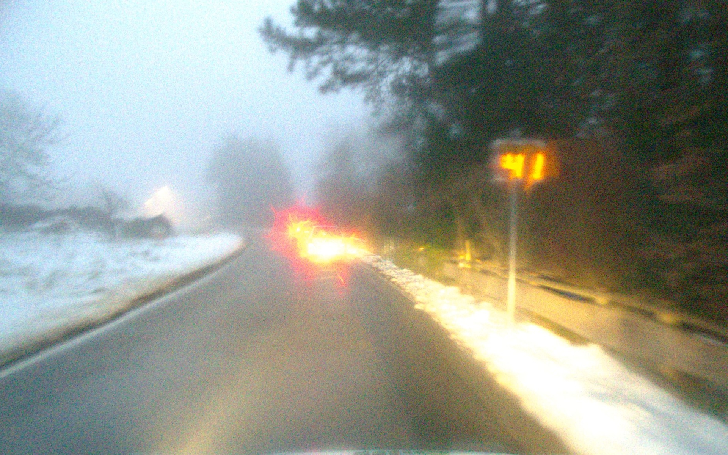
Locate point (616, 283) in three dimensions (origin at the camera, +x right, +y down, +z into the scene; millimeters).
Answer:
(2737, 629, 6796)

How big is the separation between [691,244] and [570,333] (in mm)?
2308

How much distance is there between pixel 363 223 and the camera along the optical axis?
1302 inches

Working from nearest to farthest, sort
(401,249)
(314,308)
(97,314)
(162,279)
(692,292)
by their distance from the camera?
(692,292)
(97,314)
(314,308)
(162,279)
(401,249)

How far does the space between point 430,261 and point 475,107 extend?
22.7 feet

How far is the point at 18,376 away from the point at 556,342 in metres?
6.17

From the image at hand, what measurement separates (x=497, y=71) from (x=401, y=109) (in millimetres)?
8326

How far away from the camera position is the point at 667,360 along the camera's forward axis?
579cm

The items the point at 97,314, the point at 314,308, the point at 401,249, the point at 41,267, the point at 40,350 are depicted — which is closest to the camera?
the point at 40,350

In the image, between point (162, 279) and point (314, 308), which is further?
point (162, 279)

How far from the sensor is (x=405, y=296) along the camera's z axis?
44.0 feet

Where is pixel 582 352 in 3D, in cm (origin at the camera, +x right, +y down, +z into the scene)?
(248, 143, 715)

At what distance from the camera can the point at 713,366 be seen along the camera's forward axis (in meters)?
4.99

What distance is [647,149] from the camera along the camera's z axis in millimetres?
6398

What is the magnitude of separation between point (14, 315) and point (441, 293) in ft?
26.6

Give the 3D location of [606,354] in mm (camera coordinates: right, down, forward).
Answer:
(2621, 1379, 6794)

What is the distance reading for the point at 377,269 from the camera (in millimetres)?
20623

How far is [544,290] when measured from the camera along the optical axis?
8.76m

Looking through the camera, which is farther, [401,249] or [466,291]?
[401,249]

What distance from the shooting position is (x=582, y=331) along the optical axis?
24.9 ft

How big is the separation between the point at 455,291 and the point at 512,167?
617cm

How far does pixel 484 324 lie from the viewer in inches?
356

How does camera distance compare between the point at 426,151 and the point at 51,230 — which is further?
the point at 51,230
